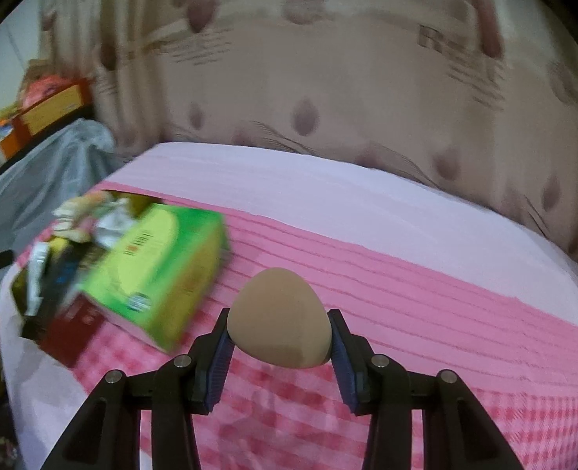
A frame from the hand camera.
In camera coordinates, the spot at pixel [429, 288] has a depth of 22.0 cm.
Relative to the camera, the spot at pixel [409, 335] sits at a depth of 18.2 cm.
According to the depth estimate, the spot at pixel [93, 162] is 68.6 cm from the camera.
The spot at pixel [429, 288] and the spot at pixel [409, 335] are 6.5 cm apart.
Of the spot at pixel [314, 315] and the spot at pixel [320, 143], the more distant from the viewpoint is the spot at pixel [320, 143].
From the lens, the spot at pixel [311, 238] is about 27.7 cm away.
